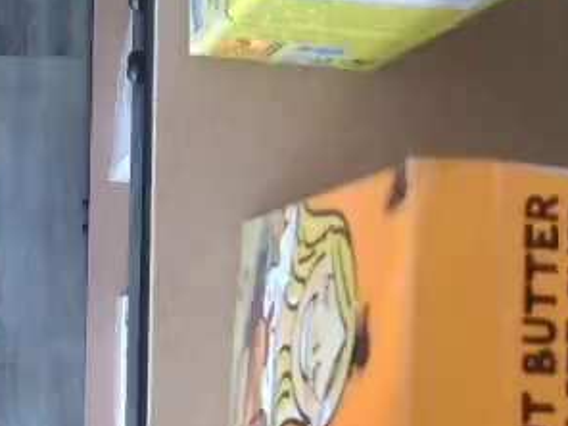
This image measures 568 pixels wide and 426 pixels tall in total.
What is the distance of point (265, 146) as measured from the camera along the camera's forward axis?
292 mm

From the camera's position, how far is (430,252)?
0.146 meters

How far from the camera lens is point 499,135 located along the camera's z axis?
30.5cm

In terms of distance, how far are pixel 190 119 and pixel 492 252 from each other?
0.505 ft

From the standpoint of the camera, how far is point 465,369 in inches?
5.70

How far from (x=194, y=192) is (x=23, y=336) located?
0.719 m

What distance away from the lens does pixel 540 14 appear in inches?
12.16

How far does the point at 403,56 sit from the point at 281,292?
3.96 inches

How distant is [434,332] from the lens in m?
0.145

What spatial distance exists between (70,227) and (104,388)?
151 mm

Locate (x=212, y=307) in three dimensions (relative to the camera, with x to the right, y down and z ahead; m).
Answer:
(-0.018, 0.023, 0.287)

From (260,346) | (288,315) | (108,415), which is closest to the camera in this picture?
(288,315)

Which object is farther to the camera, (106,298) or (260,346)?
(106,298)

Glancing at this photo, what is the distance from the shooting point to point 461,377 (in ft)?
0.475

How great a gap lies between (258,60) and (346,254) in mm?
128

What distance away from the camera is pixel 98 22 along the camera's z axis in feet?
3.054

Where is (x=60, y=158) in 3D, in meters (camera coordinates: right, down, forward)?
(-0.193, -0.047, 0.989)

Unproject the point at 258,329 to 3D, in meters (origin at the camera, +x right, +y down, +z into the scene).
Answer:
(-0.005, 0.024, 0.243)

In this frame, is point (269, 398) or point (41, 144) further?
point (41, 144)

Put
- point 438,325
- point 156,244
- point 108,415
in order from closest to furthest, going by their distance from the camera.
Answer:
1. point 438,325
2. point 156,244
3. point 108,415

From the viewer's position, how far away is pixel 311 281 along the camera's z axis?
0.197 meters

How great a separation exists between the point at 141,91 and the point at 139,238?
39 millimetres

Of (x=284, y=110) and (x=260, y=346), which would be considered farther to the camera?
(x=284, y=110)
